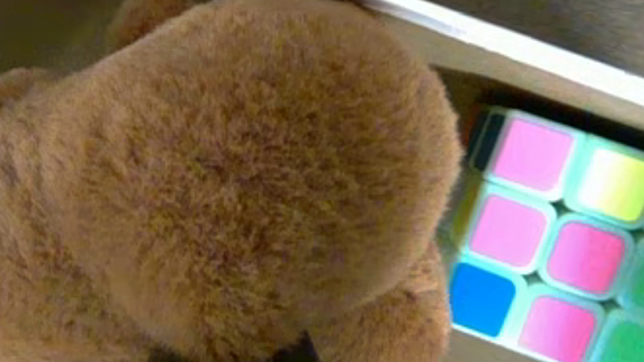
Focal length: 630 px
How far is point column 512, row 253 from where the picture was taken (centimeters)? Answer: 16.8cm
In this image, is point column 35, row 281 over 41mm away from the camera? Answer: yes
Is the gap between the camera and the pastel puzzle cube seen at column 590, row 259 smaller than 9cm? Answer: no
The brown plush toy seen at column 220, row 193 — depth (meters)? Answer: 0.079m
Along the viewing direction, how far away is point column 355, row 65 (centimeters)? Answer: 8.6cm
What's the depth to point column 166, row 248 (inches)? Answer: 3.1in
